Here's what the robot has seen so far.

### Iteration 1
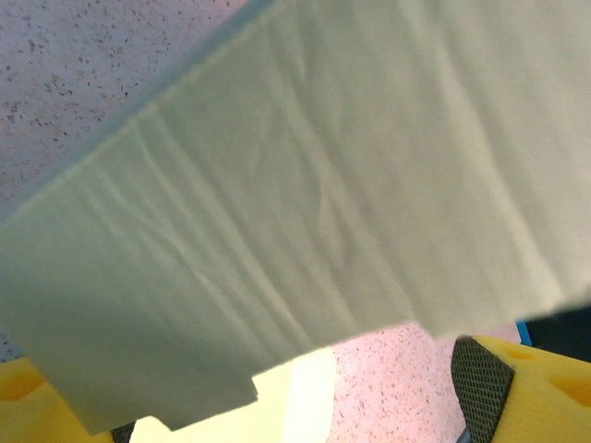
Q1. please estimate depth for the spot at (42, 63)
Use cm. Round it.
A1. 19 cm

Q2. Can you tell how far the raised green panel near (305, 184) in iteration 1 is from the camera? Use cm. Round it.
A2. 4 cm


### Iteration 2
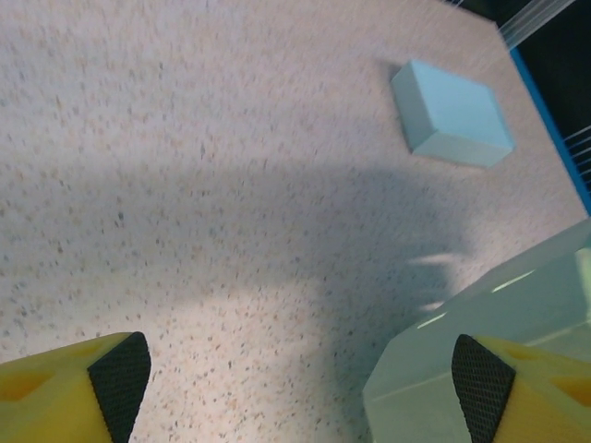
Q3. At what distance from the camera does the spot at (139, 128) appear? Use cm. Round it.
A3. 27 cm

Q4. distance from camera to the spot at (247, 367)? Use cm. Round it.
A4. 25 cm

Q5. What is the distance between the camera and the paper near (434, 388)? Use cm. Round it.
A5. 19 cm

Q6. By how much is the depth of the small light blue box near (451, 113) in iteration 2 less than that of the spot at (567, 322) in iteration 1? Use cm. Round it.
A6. 16 cm

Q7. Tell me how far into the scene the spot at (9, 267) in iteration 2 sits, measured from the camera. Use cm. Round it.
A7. 20 cm

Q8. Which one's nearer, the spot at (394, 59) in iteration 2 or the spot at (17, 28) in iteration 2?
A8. the spot at (17, 28) in iteration 2

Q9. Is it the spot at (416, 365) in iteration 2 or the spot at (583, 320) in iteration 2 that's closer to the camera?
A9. the spot at (583, 320) in iteration 2

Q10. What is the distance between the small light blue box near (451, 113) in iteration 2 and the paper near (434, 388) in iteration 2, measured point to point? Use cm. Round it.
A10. 33 cm

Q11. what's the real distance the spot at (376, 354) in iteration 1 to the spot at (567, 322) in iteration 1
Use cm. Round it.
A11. 45 cm

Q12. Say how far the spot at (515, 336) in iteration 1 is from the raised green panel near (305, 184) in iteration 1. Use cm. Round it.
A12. 65 cm

